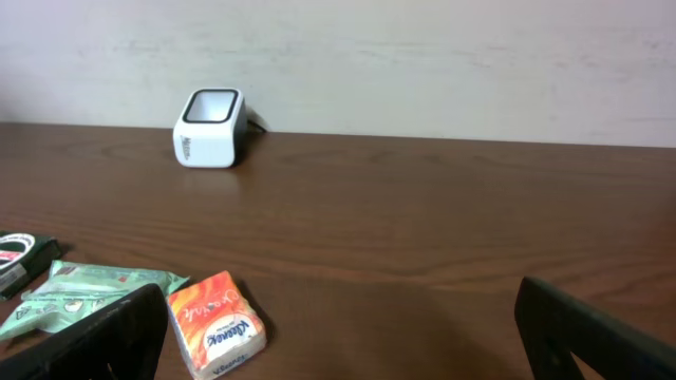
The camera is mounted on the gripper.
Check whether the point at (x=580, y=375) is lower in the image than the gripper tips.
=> yes
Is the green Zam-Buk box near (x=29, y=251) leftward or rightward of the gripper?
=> left
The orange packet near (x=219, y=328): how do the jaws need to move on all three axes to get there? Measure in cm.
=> left: 8 centimeters / down: 12 centimeters / forward: 10 centimeters
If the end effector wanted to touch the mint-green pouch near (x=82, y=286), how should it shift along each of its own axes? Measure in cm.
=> left: 20 centimeters / down: 11 centimeters / forward: 14 centimeters
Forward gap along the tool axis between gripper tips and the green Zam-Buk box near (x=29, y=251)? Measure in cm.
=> ~19 centimeters
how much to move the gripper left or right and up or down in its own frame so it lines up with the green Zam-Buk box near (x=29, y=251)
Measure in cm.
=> left: 28 centimeters / down: 11 centimeters
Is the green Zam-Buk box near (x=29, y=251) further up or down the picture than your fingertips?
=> up
